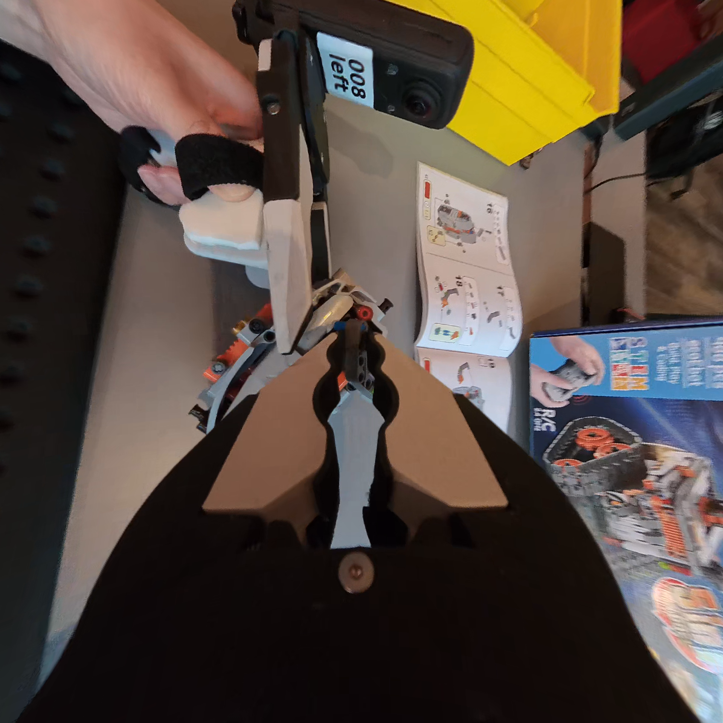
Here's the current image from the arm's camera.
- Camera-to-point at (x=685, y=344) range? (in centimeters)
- 25.0 cm.
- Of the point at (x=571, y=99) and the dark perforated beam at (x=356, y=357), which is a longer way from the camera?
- The point at (x=571, y=99).
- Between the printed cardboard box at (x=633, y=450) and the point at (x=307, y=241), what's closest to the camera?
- The point at (x=307, y=241).
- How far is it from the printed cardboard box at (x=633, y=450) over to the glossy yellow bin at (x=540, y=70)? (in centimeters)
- 32.5 cm.
